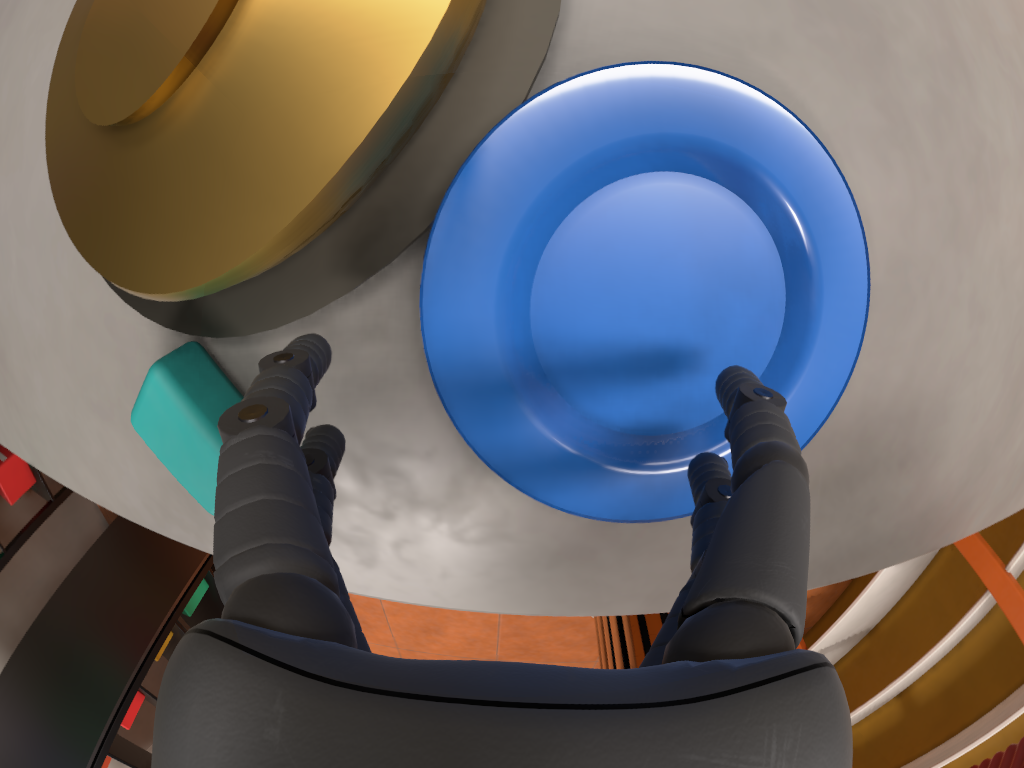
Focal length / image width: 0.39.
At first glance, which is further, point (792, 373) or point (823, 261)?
point (792, 373)

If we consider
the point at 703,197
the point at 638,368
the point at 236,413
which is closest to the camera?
the point at 236,413

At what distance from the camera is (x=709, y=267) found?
0.456 feet

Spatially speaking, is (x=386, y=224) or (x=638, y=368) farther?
(x=638, y=368)

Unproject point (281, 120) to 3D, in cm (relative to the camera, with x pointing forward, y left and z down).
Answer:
(9.0, 7.2, -8.2)

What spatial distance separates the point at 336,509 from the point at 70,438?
0.330 metres

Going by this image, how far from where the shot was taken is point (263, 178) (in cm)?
9.9

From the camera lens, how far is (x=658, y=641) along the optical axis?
74mm

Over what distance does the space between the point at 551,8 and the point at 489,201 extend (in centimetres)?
8.0

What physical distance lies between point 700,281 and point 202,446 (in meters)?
0.229

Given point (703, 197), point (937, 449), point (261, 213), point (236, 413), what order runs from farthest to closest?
1. point (937, 449)
2. point (703, 197)
3. point (261, 213)
4. point (236, 413)

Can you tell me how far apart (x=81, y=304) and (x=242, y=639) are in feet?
1.018

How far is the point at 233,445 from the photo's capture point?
0.208 feet

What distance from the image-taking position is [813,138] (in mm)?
97

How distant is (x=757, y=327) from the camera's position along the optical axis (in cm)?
14.8

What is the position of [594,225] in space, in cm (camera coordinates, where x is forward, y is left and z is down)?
(13.5, -3.0, -5.8)

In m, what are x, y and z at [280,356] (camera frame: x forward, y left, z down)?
(0.103, 0.068, -0.008)

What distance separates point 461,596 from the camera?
24.0cm

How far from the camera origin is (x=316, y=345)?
119 mm

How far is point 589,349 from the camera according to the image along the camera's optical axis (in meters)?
0.156

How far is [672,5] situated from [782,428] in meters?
0.160

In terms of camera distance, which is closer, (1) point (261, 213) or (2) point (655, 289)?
(1) point (261, 213)

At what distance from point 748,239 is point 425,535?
0.721 feet
